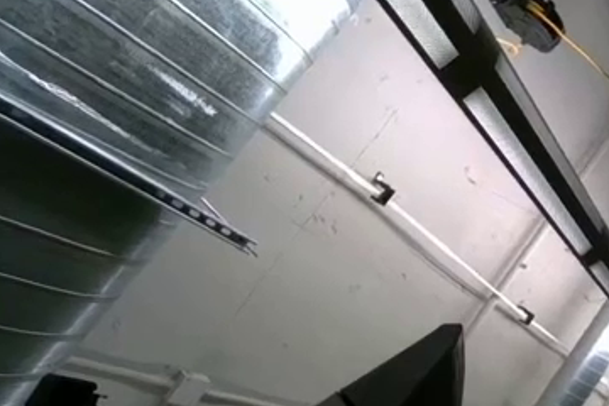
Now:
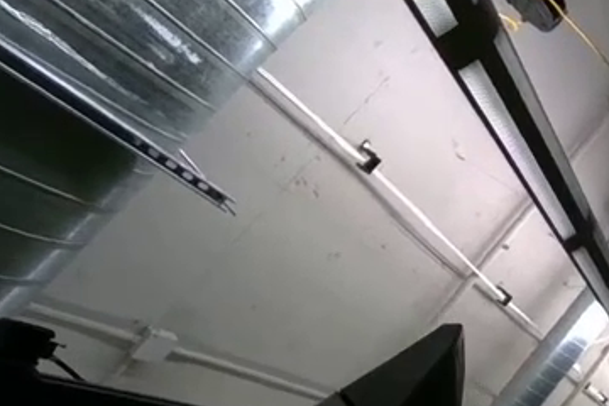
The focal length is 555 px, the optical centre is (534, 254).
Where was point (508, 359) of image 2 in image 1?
[535, 377]
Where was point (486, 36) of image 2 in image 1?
[487, 63]
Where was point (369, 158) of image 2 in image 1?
[383, 190]
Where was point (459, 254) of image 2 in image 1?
[478, 277]
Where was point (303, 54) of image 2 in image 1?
[313, 96]
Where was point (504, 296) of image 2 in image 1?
[526, 315]
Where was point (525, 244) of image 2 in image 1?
[542, 262]
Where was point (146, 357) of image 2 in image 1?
[181, 401]
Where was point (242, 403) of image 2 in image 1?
out of view
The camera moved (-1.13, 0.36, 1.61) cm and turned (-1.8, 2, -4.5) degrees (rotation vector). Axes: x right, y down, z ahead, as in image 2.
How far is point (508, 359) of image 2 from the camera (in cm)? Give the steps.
Same point in image 1: (535, 377)
Lens distortion: small
Without the rotation = (535, 377) rotated by (1.8, -2, 4.5) degrees = (507, 358)
Disparity in x = 507 - 508 = -1 px, too small to triangulate
Estimated depth ≈ 412.9 cm
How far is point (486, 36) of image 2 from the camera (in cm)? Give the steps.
Same point in image 1: (487, 63)
Lens distortion: small
Without the rotation = (487, 63) rotated by (1.8, -2, 4.5) degrees = (483, 39)
Disparity in x = 483 - 486 = -3 px, too small to triangulate
Estimated depth ≈ 151.9 cm
